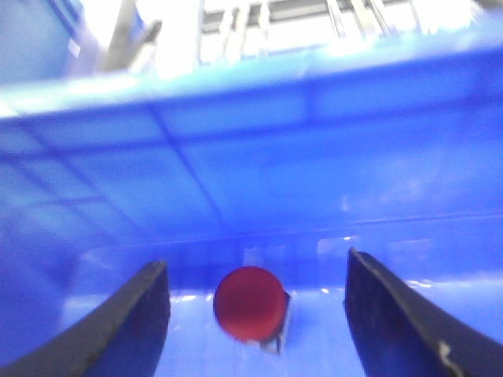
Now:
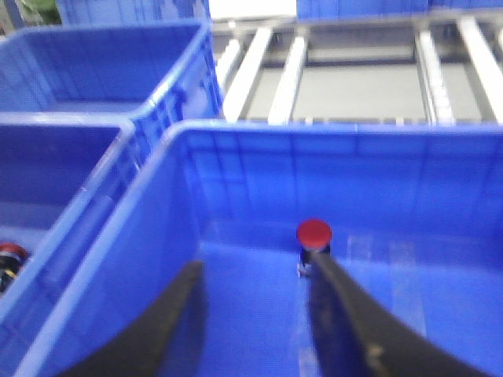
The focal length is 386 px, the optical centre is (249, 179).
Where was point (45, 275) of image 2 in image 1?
out of view
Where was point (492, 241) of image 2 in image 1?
out of view
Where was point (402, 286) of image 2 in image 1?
hidden
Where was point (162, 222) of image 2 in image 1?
out of view
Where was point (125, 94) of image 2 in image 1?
out of view
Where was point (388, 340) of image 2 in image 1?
on the gripper
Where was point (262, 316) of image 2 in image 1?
out of view
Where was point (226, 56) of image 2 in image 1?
out of view
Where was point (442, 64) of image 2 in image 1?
out of view
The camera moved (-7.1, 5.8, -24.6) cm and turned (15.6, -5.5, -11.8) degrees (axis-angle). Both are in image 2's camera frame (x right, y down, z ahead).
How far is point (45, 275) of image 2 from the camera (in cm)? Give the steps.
In image 1: out of view, so can't triangulate
Depth ≈ 33.2 cm
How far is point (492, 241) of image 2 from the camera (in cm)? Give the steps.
In image 1: out of view, so can't triangulate
Depth ≈ 47.0 cm
